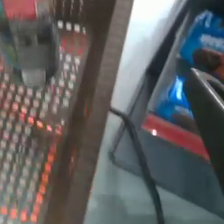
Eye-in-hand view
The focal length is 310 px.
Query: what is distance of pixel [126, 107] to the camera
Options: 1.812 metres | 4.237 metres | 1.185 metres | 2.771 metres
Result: 1.185 metres
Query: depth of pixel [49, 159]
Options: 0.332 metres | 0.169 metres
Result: 0.332 metres
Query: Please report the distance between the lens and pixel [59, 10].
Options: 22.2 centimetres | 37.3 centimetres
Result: 37.3 centimetres
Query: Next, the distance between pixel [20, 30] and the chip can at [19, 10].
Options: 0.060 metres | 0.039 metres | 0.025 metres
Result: 0.025 metres
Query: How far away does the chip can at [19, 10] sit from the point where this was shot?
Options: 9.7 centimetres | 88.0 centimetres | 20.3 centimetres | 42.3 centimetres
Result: 20.3 centimetres
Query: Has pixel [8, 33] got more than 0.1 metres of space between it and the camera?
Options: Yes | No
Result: Yes
